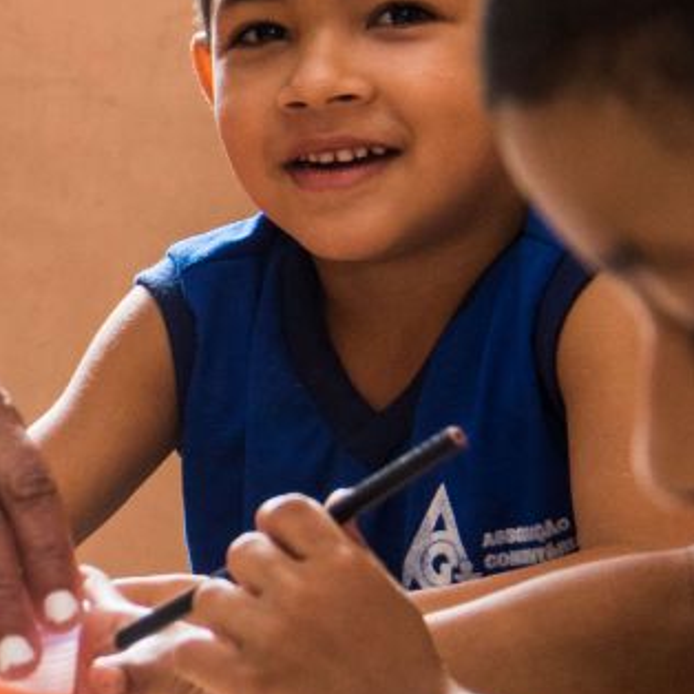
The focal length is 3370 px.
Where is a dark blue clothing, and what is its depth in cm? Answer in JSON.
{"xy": [337, 438], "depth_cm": 152.6}
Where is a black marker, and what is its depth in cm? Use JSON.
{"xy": [334, 509], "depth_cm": 112.8}
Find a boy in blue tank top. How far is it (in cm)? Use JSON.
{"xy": [361, 217], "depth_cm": 150.6}
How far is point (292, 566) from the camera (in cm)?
111.5
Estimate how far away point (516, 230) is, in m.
1.539
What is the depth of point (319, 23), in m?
1.515
